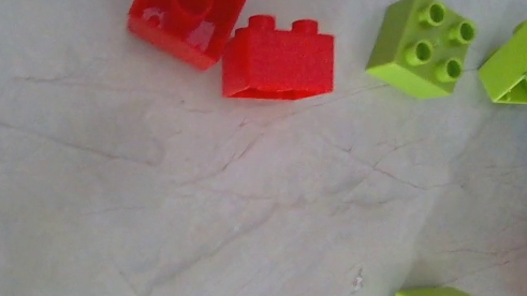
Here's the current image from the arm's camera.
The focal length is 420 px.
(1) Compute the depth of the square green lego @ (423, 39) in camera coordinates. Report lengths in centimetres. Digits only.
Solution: 16.6
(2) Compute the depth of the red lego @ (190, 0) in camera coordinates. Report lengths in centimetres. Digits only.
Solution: 13.6
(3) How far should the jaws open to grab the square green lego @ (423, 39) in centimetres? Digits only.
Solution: 3.7
